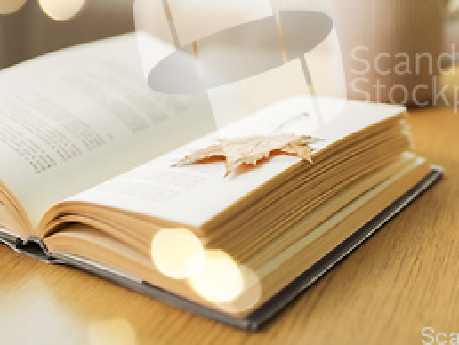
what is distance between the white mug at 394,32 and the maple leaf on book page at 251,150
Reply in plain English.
The vector from the white mug at 394,32 to the maple leaf on book page at 251,150 has a length of 202 millimeters.
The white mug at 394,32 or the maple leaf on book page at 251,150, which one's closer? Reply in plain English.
Of the white mug at 394,32 and the maple leaf on book page at 251,150, the one nearer the lens is the maple leaf on book page.
